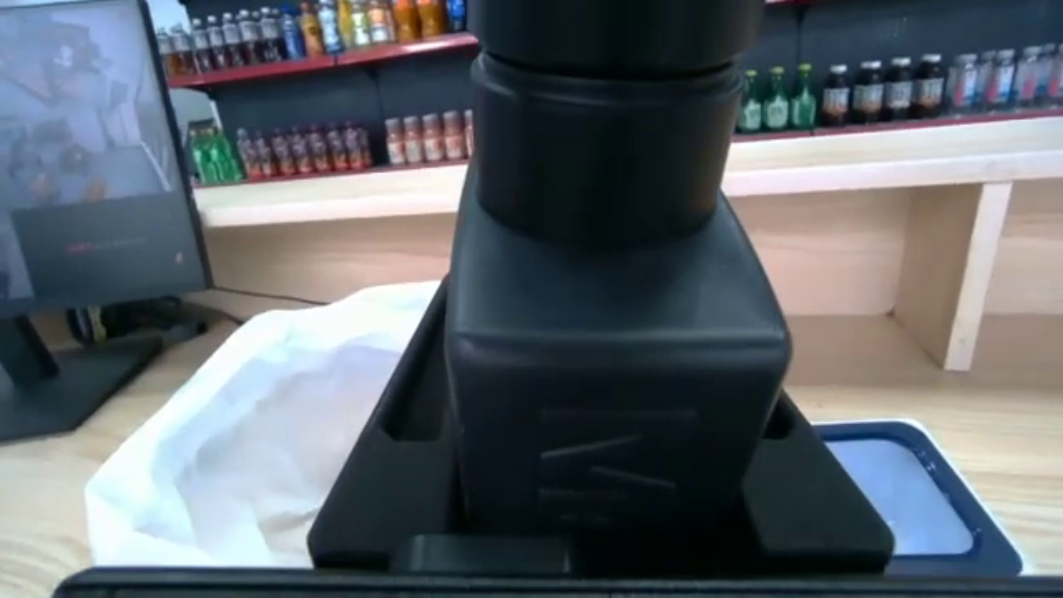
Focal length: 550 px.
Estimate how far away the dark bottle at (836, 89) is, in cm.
157.5
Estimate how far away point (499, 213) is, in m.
0.07
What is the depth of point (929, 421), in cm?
39.7
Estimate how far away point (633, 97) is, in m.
0.06
